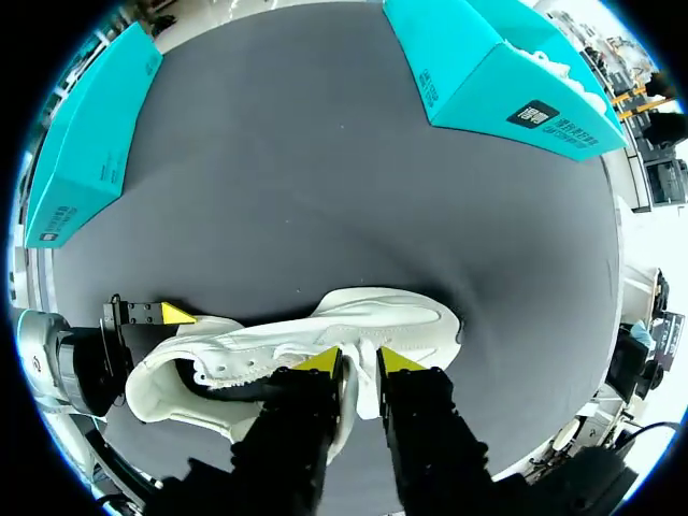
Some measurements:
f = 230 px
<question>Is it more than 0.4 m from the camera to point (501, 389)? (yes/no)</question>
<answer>No</answer>
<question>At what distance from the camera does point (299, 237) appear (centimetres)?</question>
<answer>20 cm</answer>
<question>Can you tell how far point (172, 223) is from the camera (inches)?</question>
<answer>7 in</answer>
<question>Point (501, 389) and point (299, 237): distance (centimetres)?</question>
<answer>33 cm</answer>
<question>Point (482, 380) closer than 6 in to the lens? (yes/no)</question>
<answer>No</answer>
